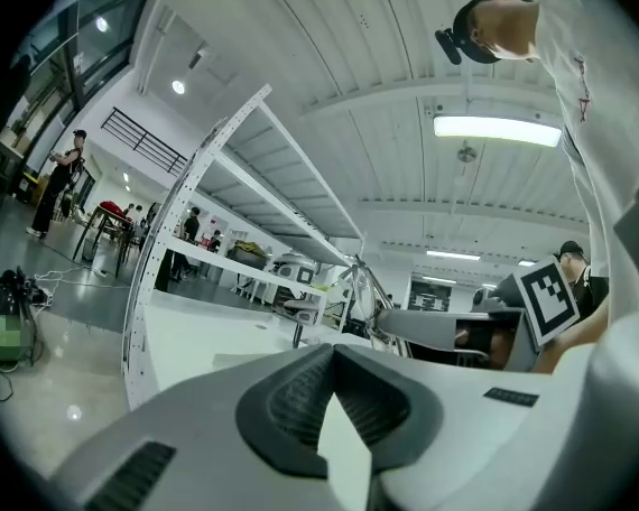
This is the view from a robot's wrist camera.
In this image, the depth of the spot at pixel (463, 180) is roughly 148 cm.
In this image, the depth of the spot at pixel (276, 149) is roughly 108 cm.
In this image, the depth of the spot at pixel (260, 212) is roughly 121 cm.
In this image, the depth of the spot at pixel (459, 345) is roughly 10 cm.
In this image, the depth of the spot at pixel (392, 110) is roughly 134 cm.
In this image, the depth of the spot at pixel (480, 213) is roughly 198 cm.
